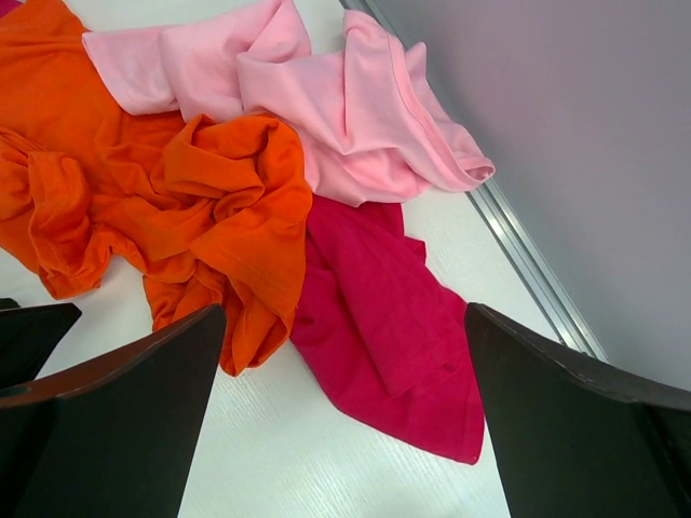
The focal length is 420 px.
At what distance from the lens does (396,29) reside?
0.494 meters

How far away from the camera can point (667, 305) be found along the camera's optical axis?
0.381m

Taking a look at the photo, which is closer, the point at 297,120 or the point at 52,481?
the point at 52,481

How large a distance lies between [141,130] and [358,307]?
261 millimetres

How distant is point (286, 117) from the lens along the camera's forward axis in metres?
0.339

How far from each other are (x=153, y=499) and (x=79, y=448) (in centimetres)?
3.6

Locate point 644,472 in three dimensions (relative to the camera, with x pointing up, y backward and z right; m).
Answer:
(-0.031, -0.062, 0.044)

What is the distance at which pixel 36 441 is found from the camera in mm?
62

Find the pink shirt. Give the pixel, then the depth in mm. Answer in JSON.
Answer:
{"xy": [324, 97], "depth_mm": 357}

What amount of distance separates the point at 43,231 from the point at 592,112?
45.0 centimetres

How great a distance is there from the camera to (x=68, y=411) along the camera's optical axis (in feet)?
0.225

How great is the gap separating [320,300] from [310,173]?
0.379 ft

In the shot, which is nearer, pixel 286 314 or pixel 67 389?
pixel 67 389

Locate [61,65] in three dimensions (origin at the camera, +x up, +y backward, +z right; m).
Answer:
(0.181, -0.378, -0.259)

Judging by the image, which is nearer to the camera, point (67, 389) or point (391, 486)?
point (67, 389)

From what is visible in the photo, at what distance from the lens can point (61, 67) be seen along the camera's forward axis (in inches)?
14.88

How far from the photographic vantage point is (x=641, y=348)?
1.434 ft

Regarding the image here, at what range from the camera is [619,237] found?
387 mm

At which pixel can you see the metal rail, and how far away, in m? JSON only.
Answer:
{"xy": [529, 270], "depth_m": 0.469}
